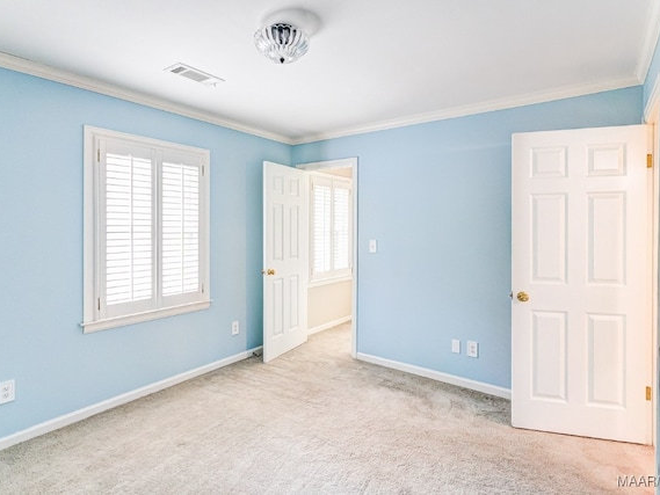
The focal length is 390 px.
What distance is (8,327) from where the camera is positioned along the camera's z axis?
2339 mm

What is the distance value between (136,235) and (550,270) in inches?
117

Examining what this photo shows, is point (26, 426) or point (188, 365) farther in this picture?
point (188, 365)

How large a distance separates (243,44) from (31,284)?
6.55 ft

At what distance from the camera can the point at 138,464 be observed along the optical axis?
2190mm

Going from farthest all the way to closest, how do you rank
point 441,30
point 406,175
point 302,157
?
1. point 302,157
2. point 406,175
3. point 441,30

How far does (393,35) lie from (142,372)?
3006mm

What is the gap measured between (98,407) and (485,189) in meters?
3.43

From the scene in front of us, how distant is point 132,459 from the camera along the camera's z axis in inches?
87.8

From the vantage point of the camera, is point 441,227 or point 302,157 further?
point 302,157

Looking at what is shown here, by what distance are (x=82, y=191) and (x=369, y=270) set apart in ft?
8.41

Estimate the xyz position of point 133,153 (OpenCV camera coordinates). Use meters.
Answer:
(-1.51, -0.72, 2.95)

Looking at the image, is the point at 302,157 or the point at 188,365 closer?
the point at 188,365

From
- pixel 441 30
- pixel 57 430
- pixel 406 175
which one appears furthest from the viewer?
pixel 406 175

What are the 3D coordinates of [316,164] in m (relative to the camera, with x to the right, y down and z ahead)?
(-0.16, -0.94, 4.36)

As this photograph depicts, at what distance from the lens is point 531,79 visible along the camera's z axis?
2.75m

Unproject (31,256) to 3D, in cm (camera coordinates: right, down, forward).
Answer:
(-190, 6, 243)

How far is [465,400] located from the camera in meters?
3.10

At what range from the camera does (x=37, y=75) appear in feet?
7.99

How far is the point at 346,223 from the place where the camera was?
221 inches

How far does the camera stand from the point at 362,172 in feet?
13.0

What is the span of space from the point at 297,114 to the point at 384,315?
6.89 feet

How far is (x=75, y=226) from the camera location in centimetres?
264
